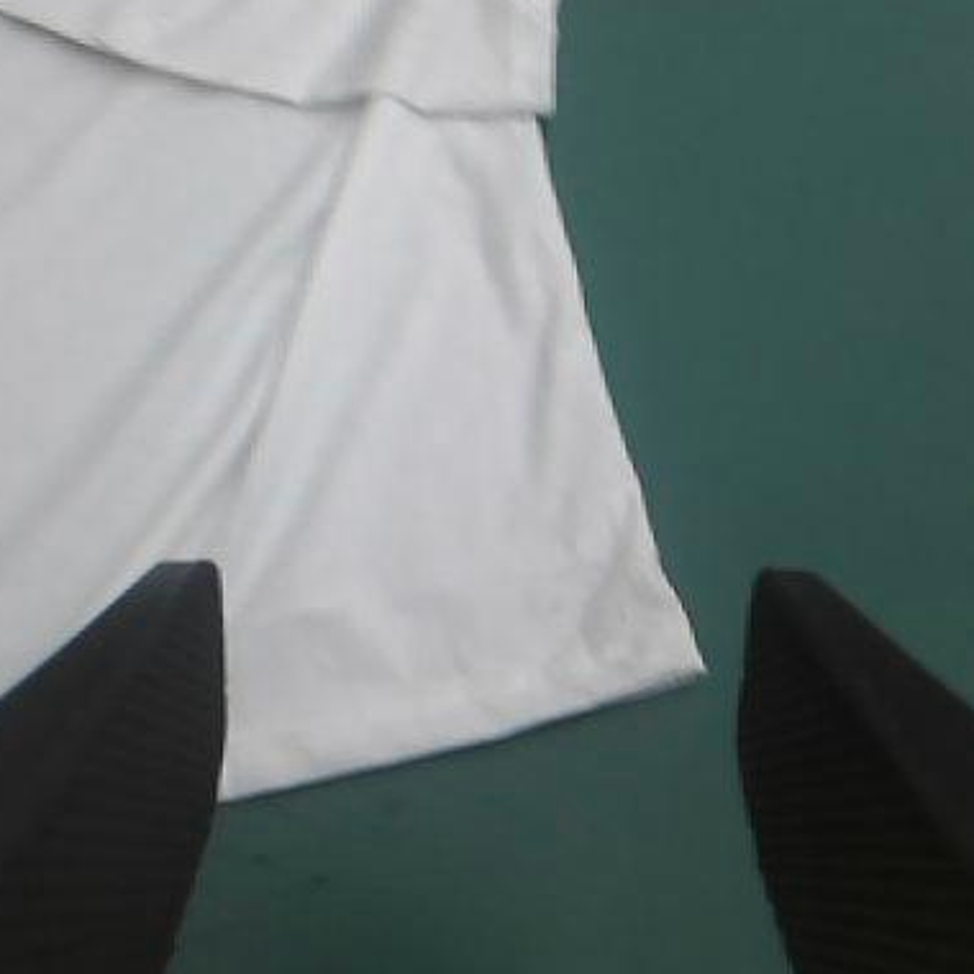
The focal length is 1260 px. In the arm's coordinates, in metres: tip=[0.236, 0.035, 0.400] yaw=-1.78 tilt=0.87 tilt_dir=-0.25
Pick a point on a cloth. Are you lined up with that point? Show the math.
Cloth: at (106, 229)
Spot straight below the gripper: (410, 910)
Offset right in the image ≈ -0.131 m
Offset up in the image ≈ 0.240 m
Image right, in the arm's axes = (cos(yaw), sin(yaw)) = (cos(-1.78), sin(-1.78)) = (-0.208, -0.978)
Image up, in the arm's axes = (-sin(yaw), cos(yaw)) = (0.978, -0.208)
Move = offset right * image right + offset up * image up = -0.131 * (-0.208, -0.978) + 0.240 * (0.978, -0.208) = (0.262, 0.078) m
Target = tip + move = (0.236, 0.035) + (0.262, 0.078) = (0.498, 0.113) m
Length of the move = sqrt(0.262^2 + 0.078^2) = 0.273 m
Lined up (within 0.02 m)? 0.273 >= 0.02, so no
